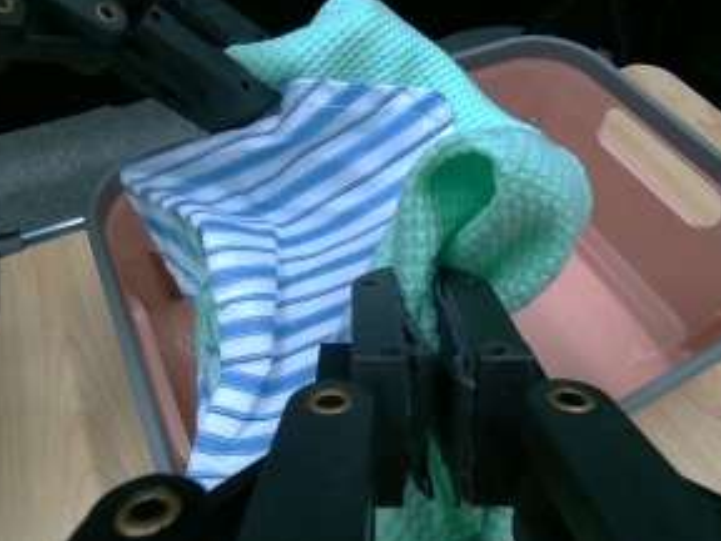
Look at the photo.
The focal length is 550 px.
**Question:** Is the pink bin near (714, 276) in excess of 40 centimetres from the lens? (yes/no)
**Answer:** No.

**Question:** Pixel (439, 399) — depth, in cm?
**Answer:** 8.9 centimetres, roughly.

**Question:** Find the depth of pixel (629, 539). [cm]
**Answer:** 4.8 centimetres.

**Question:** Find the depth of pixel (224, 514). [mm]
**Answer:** It's roughly 60 millimetres from the lens.

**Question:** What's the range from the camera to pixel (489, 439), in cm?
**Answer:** Maybe 7.5 centimetres.

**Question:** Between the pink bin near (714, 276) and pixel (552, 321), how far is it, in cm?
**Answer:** They're about 8.1 centimetres apart.

